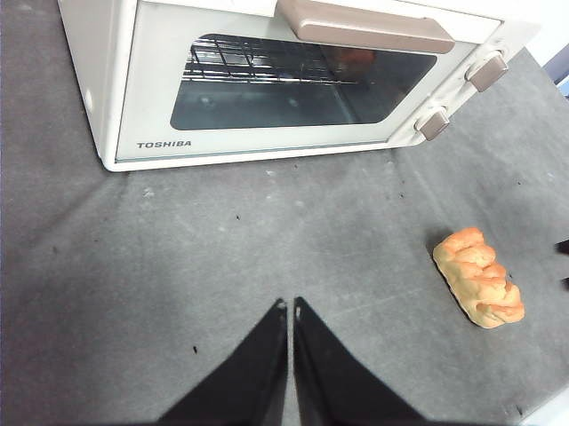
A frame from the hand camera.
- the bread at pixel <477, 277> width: 5.8 cm
